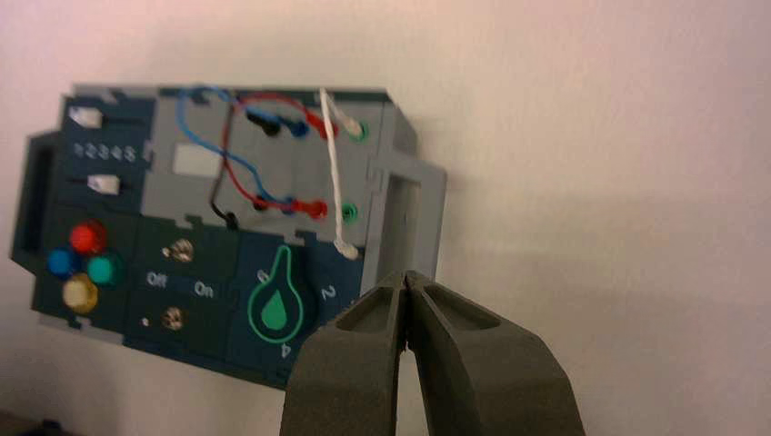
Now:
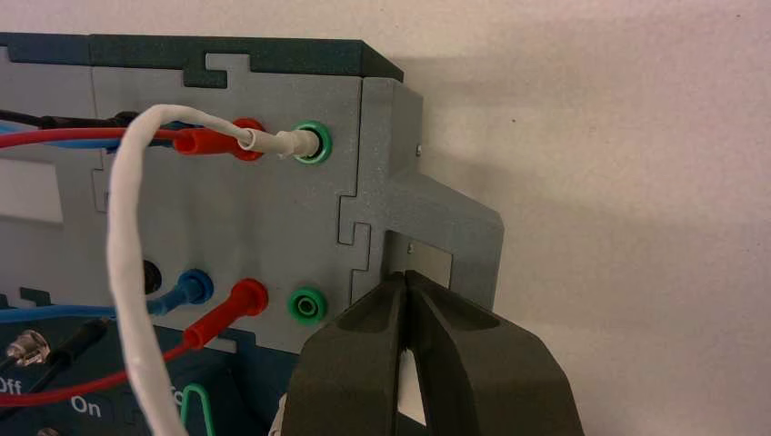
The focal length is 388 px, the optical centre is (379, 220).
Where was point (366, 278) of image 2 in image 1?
[379, 197]
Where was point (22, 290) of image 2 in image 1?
[185, 215]
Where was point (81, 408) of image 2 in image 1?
[200, 291]
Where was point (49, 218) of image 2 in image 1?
[210, 175]
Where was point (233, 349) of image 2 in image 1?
[302, 244]
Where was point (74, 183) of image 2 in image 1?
[234, 154]
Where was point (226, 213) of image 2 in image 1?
[312, 166]
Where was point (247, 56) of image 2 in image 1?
[334, 95]
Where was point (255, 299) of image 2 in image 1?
[321, 209]
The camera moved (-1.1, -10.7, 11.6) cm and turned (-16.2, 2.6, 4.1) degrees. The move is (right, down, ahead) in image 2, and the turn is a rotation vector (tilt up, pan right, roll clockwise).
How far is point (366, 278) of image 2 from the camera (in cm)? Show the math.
Match in image 1: (379, 197)
Lens distortion: small
With the camera's turn undone = (379, 197) rotated by (16.2, -2.6, -4.1) degrees = (355, 83)
Disparity in y = 83 - 278 = -195 px
Pixels from centre = 83 - 220 = -137 px
Depth = (focal length · move down - pixels from centre · move ahead) / disparity = (388 · (-10.7) - (-137) · 11.6) / (-195) = (-4151.6 - (-1589.2)) / (-195) = -2562.4 / (-195) = 13.1 cm
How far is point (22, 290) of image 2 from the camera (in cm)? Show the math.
Match in image 1: (185, 215)
Lens distortion: small
With the camera's turn undone = (185, 215) rotated by (16.2, -2.6, -4.1) degrees = (150, 116)
Disparity in y = 116 - 290 = -174 px
Pixels from centre = 116 - 220 = -104 px
Depth = (focal length · move down - pixels from centre · move ahead) / disparity = (388 · (-10.7) - (-104) · 11.6) / (-174) = (-4151.6 - (-1206.4)) / (-174) = -2945.2 / (-174) = 16.9 cm
